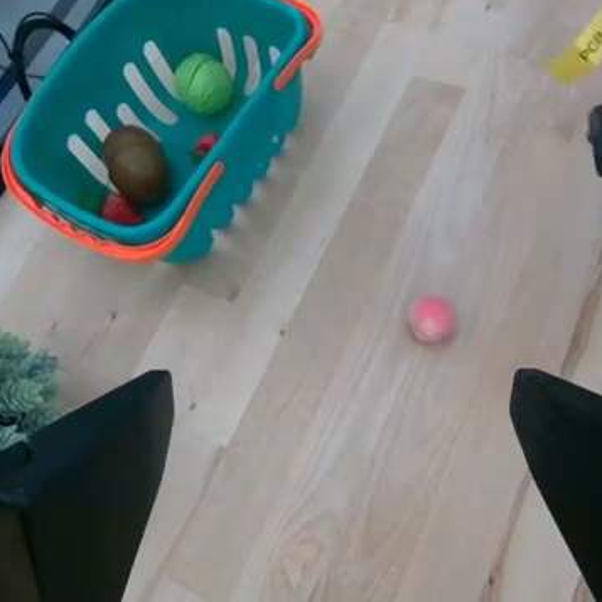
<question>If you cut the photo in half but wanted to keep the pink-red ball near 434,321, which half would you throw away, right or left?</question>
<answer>left</answer>
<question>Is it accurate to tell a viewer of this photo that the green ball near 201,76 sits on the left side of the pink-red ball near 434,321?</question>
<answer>yes</answer>
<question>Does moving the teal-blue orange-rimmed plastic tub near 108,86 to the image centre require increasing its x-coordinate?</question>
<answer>yes</answer>
